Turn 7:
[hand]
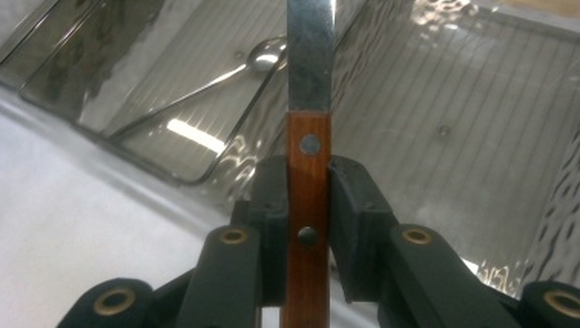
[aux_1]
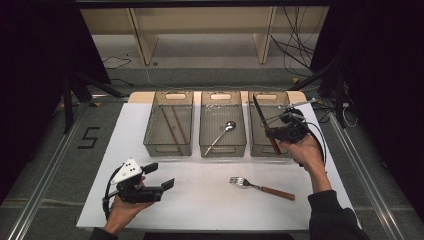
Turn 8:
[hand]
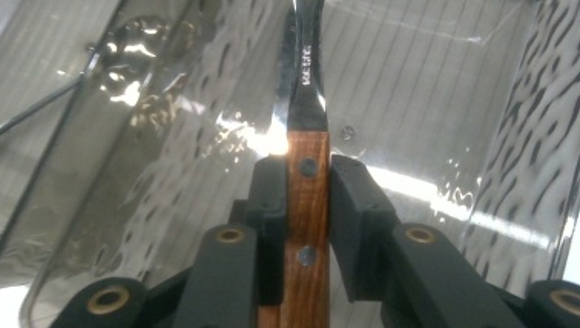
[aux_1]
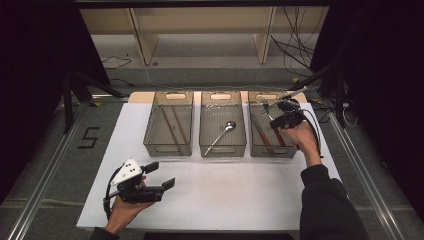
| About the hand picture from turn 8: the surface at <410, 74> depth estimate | 7.8 inches |
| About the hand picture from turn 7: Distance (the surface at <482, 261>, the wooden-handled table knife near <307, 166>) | 7.1 inches |
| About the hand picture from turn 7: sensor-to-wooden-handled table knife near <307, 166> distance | 3.3 inches |
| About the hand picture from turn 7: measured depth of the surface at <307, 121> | 3.3 inches |
